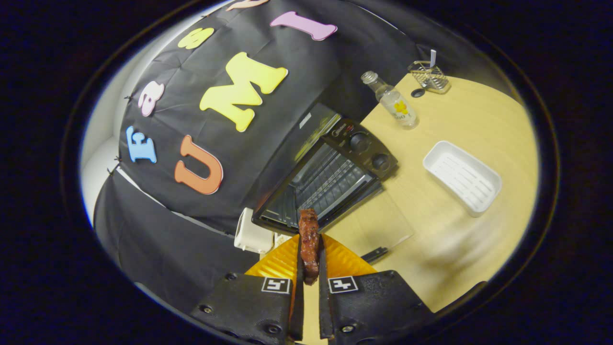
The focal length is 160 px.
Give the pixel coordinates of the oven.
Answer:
(330, 177)

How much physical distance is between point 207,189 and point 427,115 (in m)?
1.031

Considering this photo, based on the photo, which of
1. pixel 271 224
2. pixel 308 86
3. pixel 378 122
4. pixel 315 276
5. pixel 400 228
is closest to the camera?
pixel 315 276

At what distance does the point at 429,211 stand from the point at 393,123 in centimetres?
32.2

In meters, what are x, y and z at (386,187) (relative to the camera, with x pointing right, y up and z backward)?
(0.185, -0.028, -0.322)

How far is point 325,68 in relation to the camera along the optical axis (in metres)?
0.476

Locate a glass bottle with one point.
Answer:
[392, 101]

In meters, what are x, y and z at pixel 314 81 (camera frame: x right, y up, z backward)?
(0.030, 0.441, -0.510)

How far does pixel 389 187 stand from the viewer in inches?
12.35

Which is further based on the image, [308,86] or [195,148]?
[195,148]

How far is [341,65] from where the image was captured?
0.467 meters

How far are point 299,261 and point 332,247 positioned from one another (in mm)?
32

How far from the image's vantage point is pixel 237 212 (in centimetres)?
84.4

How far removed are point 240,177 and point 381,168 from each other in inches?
25.97

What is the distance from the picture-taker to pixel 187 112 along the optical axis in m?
0.511

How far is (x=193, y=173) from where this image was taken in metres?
0.680

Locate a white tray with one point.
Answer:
(462, 177)

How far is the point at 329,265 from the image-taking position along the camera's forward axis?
0.260ft

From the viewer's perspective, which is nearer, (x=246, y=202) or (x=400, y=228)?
(x=400, y=228)

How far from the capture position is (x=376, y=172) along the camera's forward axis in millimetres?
301

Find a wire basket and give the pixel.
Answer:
(429, 76)
